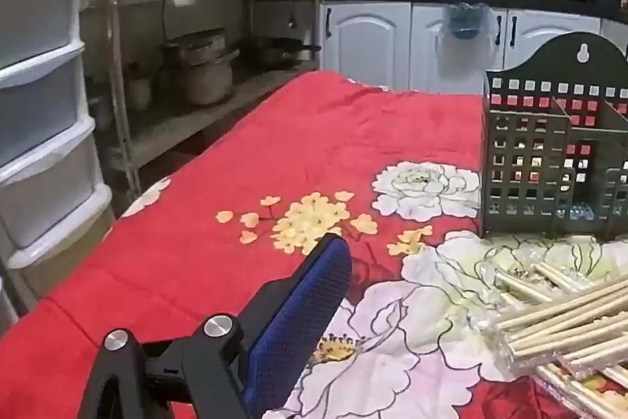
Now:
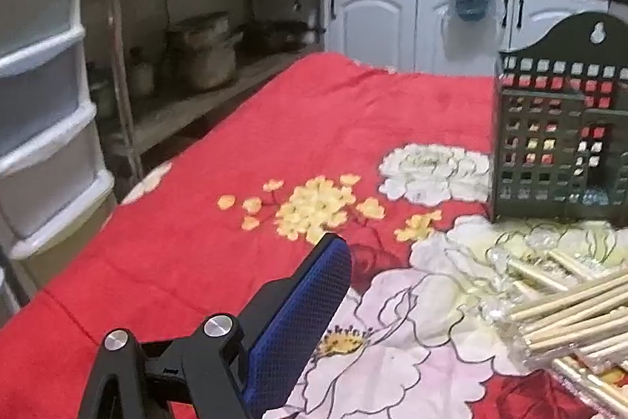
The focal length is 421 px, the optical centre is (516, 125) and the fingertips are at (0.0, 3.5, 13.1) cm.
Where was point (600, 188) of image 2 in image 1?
[586, 203]
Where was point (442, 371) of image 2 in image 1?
[431, 377]
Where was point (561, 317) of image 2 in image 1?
[546, 326]
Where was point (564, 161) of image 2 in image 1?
[550, 178]
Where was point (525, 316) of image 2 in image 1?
[511, 325]
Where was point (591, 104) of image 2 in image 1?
[577, 122]
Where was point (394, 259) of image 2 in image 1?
[386, 272]
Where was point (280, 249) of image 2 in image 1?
[277, 262]
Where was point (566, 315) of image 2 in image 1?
[550, 324]
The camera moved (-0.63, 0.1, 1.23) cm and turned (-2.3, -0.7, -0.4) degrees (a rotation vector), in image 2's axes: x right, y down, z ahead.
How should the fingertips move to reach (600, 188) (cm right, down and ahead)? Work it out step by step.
Same point in image 1: (586, 203)
Lens distortion: small
Without the rotation = (586, 203) rotated by (2.3, 0.7, 0.4) degrees = (590, 186)
Shift in x = 590 - 600 = -10 px
Pixels from centre = 590 - 516 = 74 px
Depth = (focal length * move right - pixels from centre * move ahead) / shift = (421 * (-0.63) - 74 * 1.23) / (-10) = (-265.23 - 91.02) / (-10) = -356.25 / (-10) = 35.6 cm
Right of the camera: about 7.3 cm
Down from the camera: about 5.4 cm
Offset = (right, down, depth) - fingertips = (7.3, 5.4, 35.6) - (0.0, 3.5, 13.1) = (7.3, 1.9, 22.5) cm
Between the fingers? no
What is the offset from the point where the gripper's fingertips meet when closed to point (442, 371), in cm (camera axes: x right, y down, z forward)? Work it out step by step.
Same point in image 1: (431, 377)
Lens distortion: too large to triangulate
Estimated depth: about 18.5 cm
Right of the camera: about -3.8 cm
Down from the camera: about 12.5 cm
Offset = (right, down, depth) - fingertips = (-3.8, 12.5, 18.5) - (0.0, 3.5, 13.1) = (-3.8, 9.0, 5.4) cm
Between the fingers? no
